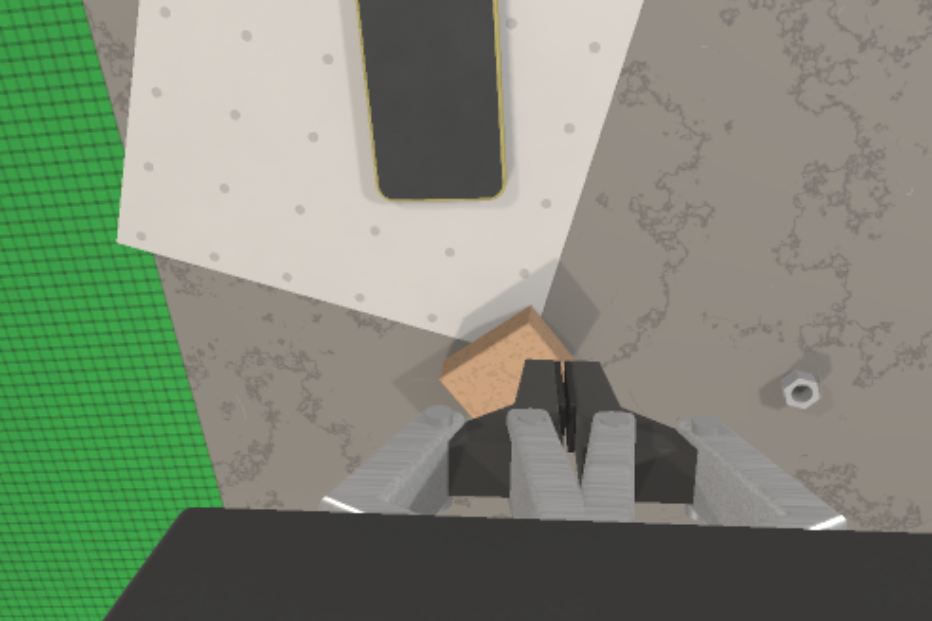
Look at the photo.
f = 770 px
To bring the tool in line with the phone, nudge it left.
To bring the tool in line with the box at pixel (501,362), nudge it left.
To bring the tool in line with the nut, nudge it right.
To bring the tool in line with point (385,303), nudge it left.
